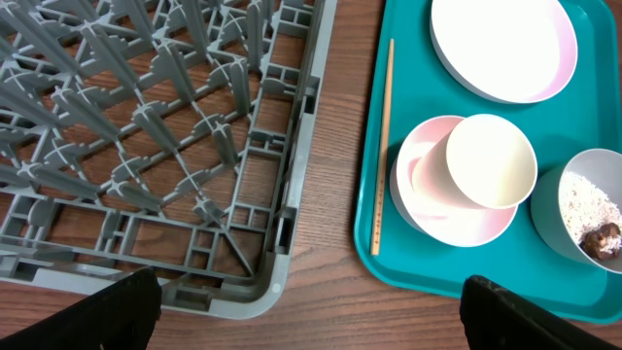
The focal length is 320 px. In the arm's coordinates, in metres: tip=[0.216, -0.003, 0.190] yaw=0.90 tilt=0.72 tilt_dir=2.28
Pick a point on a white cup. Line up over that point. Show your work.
White cup: pixel (476, 173)
Spot straight below the gripper: (282, 271)
Gap right in the picture ≈ 0.145 m
Gap up in the picture ≈ 0.070 m
Picture right, in the arm's axes = (cos(yaw), sin(yaw)) = (cos(0.90), sin(0.90)) = (0.622, 0.783)
Picture up, in the arm's axes = (-sin(yaw), cos(yaw)) = (-0.783, 0.622)
Move = gap right × picture right + gap up × picture up = 0.145 × (0.622, 0.783) + 0.070 × (-0.783, 0.622) = (0.035, 0.157) m
Goal = tip + move = (0.216, -0.003) + (0.035, 0.157) = (0.251, 0.154) m
Length of the move = √(0.035² + 0.157²) = 0.161 m
Lined up before moving (within 0.02 m)? 0.161 ≥ 0.02, so no
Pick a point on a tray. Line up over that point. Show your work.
Tray: pixel (569, 124)
Spot straight below the gripper: (282, 271)
Gap right in the picture ≈ 0.344 m
Gap up in the picture ≈ 0.162 m
Picture right, in the arm's axes = (cos(yaw), sin(yaw)) = (cos(0.90), sin(0.90)) = (0.622, 0.783)
Picture up, in the arm's axes = (-sin(yaw), cos(yaw)) = (-0.783, 0.622)
Move = gap right × picture right + gap up × picture up = 0.344 × (0.622, 0.783) + 0.162 × (-0.783, 0.622) = (0.087, 0.370) m
Goal = tip + move = (0.216, -0.003) + (0.087, 0.370) = (0.303, 0.367) m
Length of the move = √(0.087² + 0.370²) = 0.380 m
Lined up before moving (within 0.02 m)? 0.380 ≥ 0.02, so no
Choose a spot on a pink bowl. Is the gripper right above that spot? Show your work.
Pink bowl: pixel (467, 227)
Spot straight below the gripper: (282, 271)
Gap right in the picture ≈ 0.172 m
Gap up in the picture ≈ 0.034 m
Picture right, in the arm's axes = (cos(yaw), sin(yaw)) = (cos(0.90), sin(0.90)) = (0.622, 0.783)
Picture up, in the arm's axes = (-sin(yaw), cos(yaw)) = (-0.783, 0.622)
Move = gap right × picture right + gap up × picture up = 0.172 × (0.622, 0.783) + 0.034 × (-0.783, 0.622) = (0.080, 0.156) m
Goal = tip + move = (0.216, -0.003) + (0.080, 0.156) = (0.296, 0.153) m
Length of the move = √(0.080² + 0.156²) = 0.175 m
Lined up (within 0.02 m)? 0.175 ≥ 0.02, so no
